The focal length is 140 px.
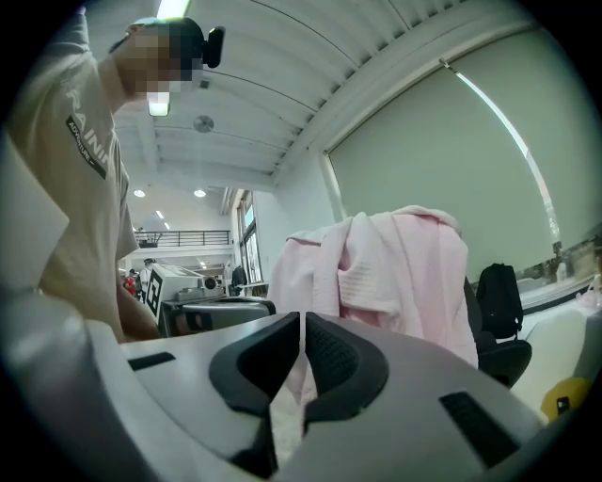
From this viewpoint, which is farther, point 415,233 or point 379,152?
point 379,152

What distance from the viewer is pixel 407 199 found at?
105.5 centimetres

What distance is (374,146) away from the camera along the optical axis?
122.8cm

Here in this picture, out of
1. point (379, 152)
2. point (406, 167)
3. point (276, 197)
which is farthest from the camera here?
point (276, 197)

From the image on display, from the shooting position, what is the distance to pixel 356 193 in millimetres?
1451

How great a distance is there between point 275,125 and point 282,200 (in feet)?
3.754

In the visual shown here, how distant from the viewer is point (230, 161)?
1.931 meters

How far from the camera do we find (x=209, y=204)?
4.527 metres

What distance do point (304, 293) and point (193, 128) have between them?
7.181 ft

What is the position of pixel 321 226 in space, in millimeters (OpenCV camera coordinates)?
(224, -166, 1629)

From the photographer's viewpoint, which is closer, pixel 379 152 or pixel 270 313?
pixel 270 313

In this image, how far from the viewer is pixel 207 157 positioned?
67.29 inches

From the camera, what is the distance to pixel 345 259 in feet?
0.447

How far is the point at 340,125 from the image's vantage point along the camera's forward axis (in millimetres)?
1369

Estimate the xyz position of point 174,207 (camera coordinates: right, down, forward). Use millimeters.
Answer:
(-4355, -1133, 3821)

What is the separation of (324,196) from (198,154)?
1911mm

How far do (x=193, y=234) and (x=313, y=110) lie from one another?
17.000 ft

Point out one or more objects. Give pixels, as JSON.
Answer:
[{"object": "garment", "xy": [396, 274]}]
